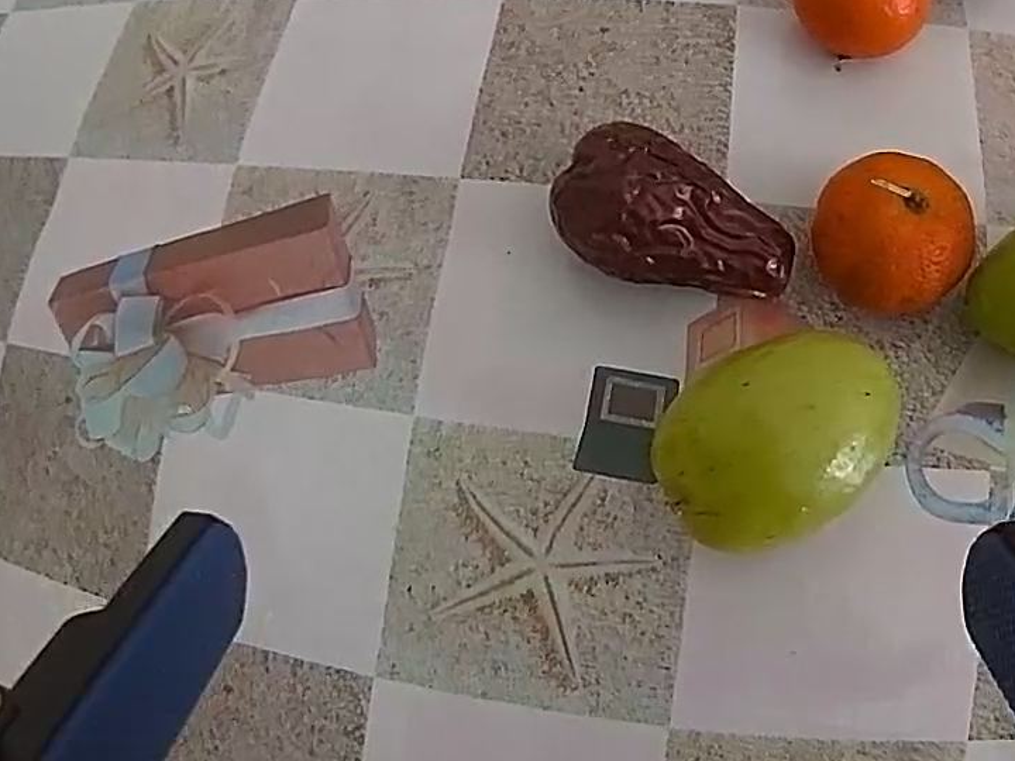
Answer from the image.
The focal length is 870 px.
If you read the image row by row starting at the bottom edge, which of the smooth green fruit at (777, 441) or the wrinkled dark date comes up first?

The smooth green fruit

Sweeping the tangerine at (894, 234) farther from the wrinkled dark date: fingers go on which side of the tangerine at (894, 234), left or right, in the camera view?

Left

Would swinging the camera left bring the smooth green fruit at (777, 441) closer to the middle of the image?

No

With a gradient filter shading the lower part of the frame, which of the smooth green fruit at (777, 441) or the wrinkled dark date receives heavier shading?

The smooth green fruit

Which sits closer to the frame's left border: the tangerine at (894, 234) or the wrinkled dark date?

The wrinkled dark date

